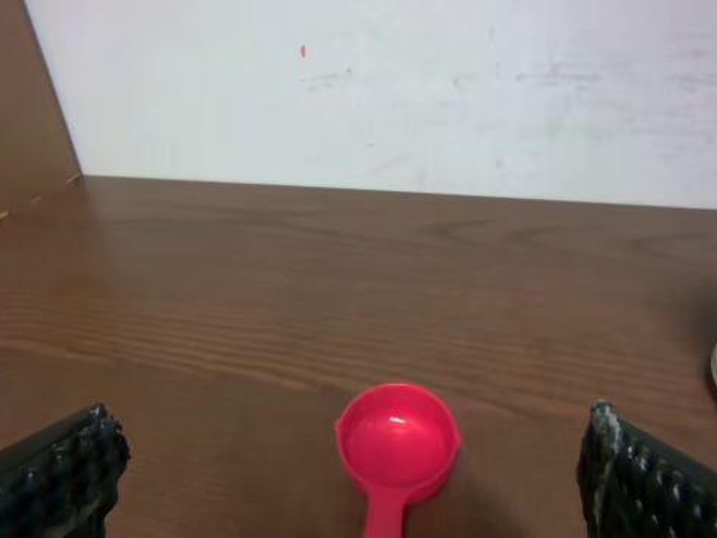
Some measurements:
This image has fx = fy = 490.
The z-distance from the camera to the surface at (305, 452) is 28.7 cm.
From where the picture was taken, the surface at (617, 486) is about 8.6 cm away.
When the surface at (317, 29) and the surface at (177, 269) are compared by camera distance, the farther is the surface at (317, 29).
